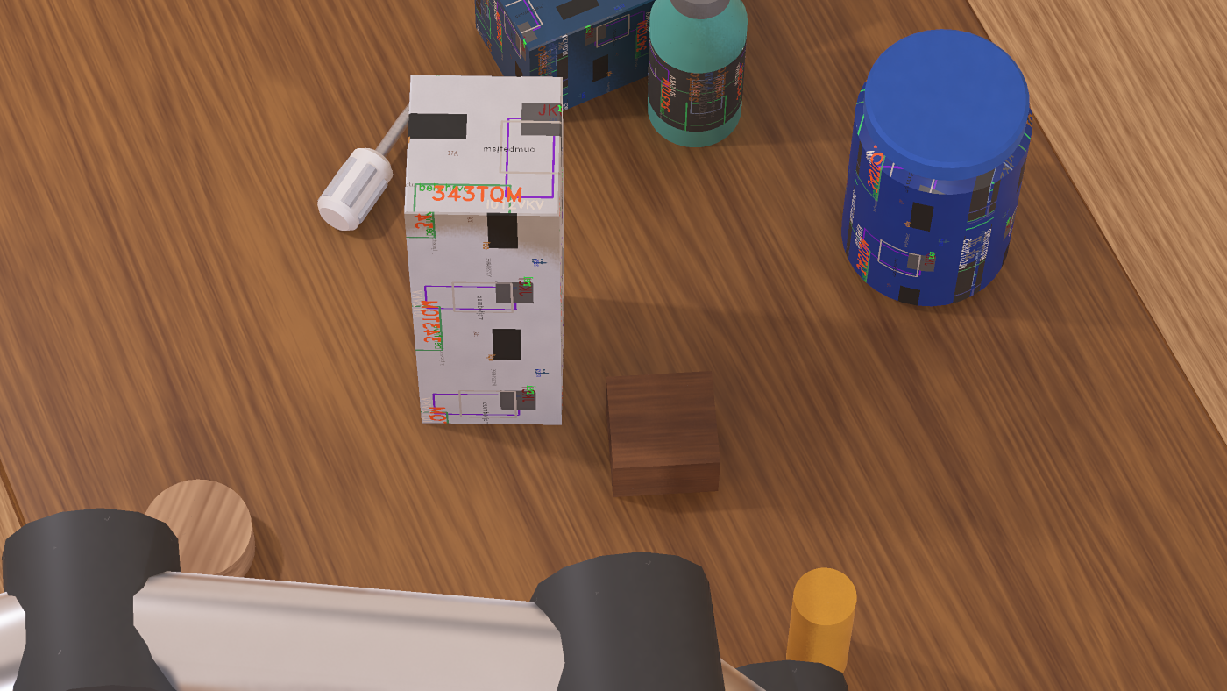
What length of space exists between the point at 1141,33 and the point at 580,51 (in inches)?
47.37

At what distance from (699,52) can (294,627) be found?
0.503m

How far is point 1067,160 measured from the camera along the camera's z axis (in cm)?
287.8

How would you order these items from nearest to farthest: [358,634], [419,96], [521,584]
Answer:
[358,634]
[419,96]
[521,584]

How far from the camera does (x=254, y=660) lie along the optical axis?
54.06 inches

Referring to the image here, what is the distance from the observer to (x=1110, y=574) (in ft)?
5.706

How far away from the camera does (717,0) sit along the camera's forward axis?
1.757 meters

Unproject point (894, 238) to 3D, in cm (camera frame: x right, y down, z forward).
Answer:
(13.5, -5.2, 175.6)

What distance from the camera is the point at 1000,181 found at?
5.630 feet

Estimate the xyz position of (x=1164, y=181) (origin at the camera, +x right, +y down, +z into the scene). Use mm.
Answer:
(432, -129, 2870)

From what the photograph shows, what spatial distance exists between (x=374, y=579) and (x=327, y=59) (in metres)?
0.296

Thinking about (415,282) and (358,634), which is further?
(415,282)

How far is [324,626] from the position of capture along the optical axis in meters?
1.371

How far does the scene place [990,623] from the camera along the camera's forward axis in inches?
67.98

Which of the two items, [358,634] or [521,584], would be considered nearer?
[358,634]

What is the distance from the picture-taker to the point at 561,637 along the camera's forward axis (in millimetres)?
1355

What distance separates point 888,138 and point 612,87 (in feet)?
0.693

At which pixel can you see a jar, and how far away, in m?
(936,167), 1.695 m
